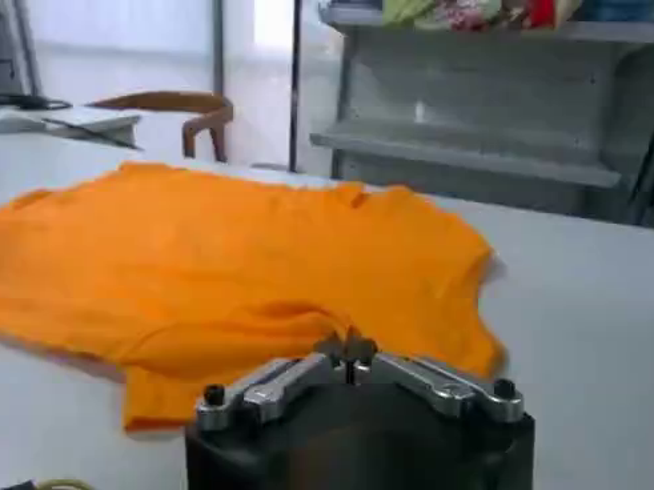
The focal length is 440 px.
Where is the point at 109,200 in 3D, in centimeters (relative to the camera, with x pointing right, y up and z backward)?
(-27.8, 5.7, -56.9)

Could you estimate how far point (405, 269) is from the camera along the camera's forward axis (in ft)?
1.416

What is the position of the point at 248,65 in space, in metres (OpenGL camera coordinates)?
(-0.362, 0.826, -2.055)

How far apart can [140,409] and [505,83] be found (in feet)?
5.211

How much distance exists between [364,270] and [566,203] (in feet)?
4.569

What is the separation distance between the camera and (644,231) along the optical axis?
1.903 feet

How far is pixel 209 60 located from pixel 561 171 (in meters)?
1.655

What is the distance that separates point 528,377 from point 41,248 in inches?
17.61

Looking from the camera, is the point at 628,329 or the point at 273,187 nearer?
the point at 628,329

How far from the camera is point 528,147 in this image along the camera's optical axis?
4.686 ft

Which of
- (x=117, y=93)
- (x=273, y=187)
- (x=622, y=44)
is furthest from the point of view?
(x=117, y=93)

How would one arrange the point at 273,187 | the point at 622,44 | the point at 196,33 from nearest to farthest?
the point at 273,187 → the point at 622,44 → the point at 196,33

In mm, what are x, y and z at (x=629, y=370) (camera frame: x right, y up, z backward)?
(215, -89, -305)

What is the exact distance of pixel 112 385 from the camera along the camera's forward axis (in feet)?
0.886

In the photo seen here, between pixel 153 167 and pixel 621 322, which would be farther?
pixel 153 167

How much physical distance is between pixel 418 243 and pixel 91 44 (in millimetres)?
2497

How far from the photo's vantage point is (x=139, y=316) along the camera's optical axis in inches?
13.14

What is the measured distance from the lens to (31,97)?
1.249 metres

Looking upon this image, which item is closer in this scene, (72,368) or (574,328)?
(72,368)

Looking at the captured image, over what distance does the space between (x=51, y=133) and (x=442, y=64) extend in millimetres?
1233

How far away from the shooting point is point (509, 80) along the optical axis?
150.0 centimetres

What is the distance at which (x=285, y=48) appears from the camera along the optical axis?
195.9 centimetres

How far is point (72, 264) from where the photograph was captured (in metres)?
0.408
